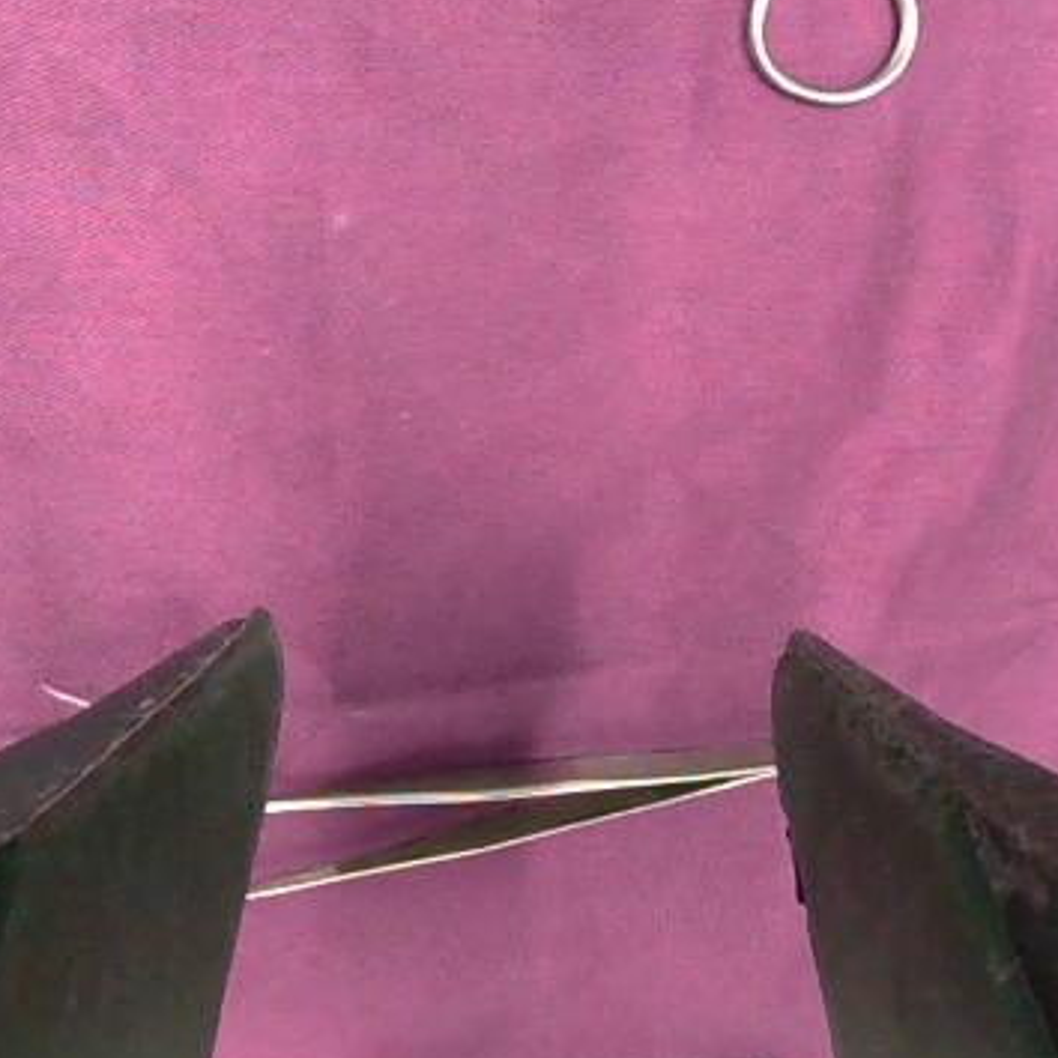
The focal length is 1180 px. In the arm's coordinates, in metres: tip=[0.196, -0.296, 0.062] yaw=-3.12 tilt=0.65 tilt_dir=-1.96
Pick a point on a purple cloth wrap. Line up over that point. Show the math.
Purple cloth wrap: at (198, 324)
Going straight down, the gripper lands at: (440, 548)
Error right in the image ≈ -0.036 m
Error up in the image ≈ 0.038 m
Image right, in the arm's axes = (cos(yaw), sin(yaw)) = (cos(-3.12), sin(-3.12)) = (-1.000, -0.022)
Image up, in the arm's axes = (-sin(yaw), cos(yaw)) = (0.022, -1.000)
Move = error right × image right + error up × image up = -0.036 × (-1.000, -0.022) + 0.038 × (0.022, -1.000) = (0.037, -0.037) m
Goal = tip + move = (0.196, -0.296) + (0.037, -0.037) = (0.233, -0.333) m
Distance to move = √(0.037² + (-0.037)²) = 0.052 m
Lined up to begin with (within 0.02 m)? 0.052 ≥ 0.02, so no
